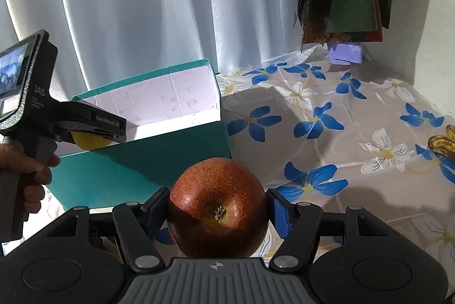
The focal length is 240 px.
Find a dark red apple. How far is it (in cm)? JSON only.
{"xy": [217, 207], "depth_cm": 10.9}
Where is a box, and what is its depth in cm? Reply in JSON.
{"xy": [170, 121], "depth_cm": 46.7}
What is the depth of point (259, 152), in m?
0.355
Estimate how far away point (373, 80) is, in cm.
45.7
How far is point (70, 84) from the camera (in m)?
0.510
